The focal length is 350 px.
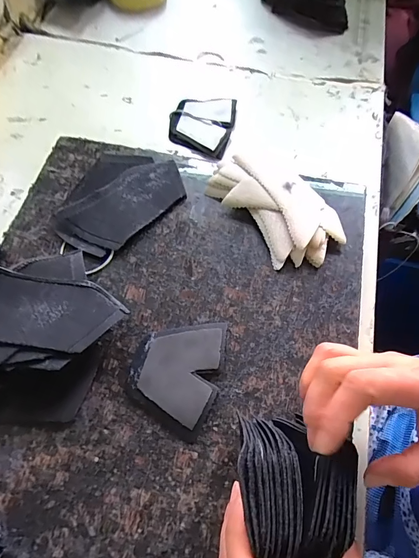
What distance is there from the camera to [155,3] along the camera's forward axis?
0.66 metres

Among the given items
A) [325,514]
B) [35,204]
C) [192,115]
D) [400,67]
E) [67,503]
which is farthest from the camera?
[400,67]

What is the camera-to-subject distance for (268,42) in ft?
1.95

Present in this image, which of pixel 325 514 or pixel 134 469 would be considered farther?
pixel 134 469

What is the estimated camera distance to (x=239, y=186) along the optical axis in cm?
38.5

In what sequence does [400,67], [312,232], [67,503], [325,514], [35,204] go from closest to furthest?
[325,514]
[67,503]
[312,232]
[35,204]
[400,67]

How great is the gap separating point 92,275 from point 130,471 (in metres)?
0.19

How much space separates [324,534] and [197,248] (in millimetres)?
275

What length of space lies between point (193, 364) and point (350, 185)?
0.27 metres

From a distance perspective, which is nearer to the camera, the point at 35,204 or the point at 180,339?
the point at 180,339

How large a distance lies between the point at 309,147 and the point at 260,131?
0.07 meters

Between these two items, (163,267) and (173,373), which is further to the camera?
(163,267)

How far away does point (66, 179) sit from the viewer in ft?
1.41

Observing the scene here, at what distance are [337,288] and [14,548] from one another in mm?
334

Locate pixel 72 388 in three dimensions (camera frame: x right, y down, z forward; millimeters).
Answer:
(-112, 94, 306)

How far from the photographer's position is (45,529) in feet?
0.84

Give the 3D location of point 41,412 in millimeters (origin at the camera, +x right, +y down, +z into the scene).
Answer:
(-132, 110, 296)

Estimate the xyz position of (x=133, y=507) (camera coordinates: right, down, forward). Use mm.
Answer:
(-57, 174, 257)

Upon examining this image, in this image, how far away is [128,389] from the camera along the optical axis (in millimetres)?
304

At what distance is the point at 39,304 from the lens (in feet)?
1.05

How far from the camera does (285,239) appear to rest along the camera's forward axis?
1.167 ft

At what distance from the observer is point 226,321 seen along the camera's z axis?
0.33 meters

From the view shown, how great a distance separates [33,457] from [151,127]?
404 mm
